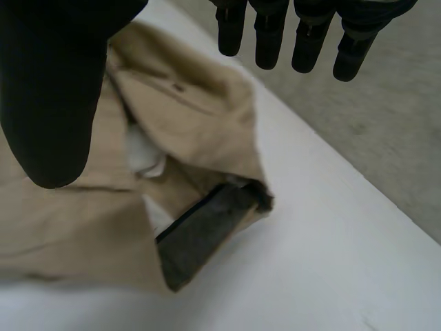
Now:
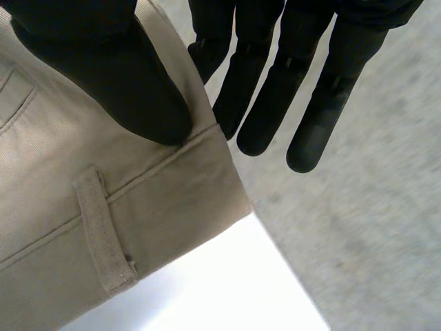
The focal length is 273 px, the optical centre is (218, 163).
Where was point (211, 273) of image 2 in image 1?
[317, 199]
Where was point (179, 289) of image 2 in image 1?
[293, 211]
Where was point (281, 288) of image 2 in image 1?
[388, 216]
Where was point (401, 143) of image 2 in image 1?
out of view
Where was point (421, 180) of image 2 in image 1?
out of view
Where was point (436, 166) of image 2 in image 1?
out of view
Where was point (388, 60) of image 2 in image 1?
out of view
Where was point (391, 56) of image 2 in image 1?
out of view
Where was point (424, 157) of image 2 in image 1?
out of view
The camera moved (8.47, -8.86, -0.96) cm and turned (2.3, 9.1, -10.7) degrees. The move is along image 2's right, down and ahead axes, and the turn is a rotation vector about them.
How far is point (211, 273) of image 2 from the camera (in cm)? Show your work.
Same point in image 1: (317, 199)
Lens distortion: small
Without the rotation = (317, 199) rotated by (-2.3, -9.1, 10.7) degrees = (262, 222)
Disparity in x = 262 - 211 = 51 px
Pixels from centre = 262 - 218 = 44 px
Depth = (focal length * move right - pixels from centre * move ahead) / disparity = (273 * 8.47 - 44 * (-0.96)) / 51 = (2312.31 - (-42.24)) / 51 = 2354.55 / 51 = 46.2 cm
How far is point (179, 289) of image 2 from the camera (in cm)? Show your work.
Same point in image 1: (293, 211)
Lens distortion: small
Without the rotation = (293, 211) rotated by (-2.3, -9.1, 10.7) degrees = (238, 230)
Disparity in x = 238 - 179 = 59 px
Pixels from centre = 238 - 218 = 20 px
Depth = (focal length * move right - pixels from centre * move ahead) / disparity = (273 * 8.47 - 20 * (-0.96)) / 59 = (2312.31 - (-19.2)) / 59 = 2331.51 / 59 = 39.5 cm
